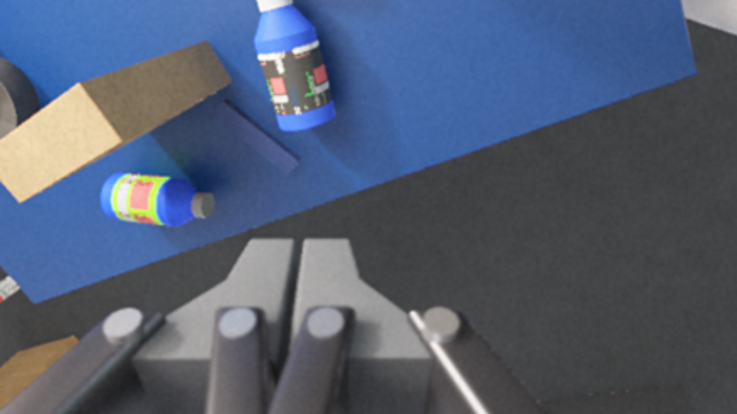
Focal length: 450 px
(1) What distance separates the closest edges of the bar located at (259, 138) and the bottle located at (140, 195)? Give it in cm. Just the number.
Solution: 8
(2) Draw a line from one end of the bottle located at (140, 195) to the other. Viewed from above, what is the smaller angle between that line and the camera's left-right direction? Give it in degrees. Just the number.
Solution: 1
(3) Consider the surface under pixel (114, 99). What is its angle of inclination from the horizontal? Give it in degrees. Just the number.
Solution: 90
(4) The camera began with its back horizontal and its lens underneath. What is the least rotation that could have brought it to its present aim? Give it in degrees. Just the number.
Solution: 32
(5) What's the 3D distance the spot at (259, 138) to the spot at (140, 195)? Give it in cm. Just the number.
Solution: 16
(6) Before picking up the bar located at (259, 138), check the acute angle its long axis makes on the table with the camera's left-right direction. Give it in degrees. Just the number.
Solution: 38
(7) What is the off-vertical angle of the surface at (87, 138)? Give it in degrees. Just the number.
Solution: 90
